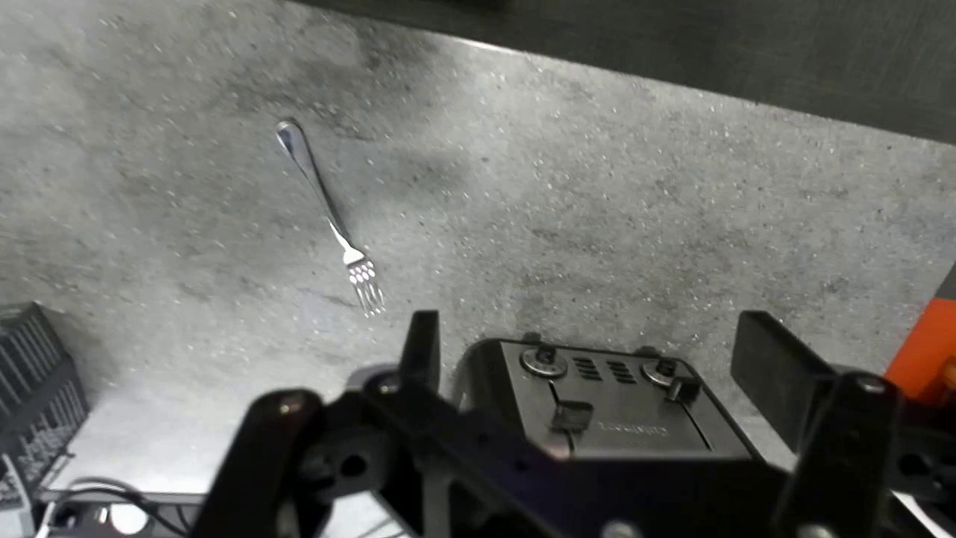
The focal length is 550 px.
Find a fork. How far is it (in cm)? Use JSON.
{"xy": [360, 266], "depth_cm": 55.0}
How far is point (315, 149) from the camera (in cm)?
49.4
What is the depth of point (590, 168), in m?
0.535
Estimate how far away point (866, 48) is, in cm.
140.6
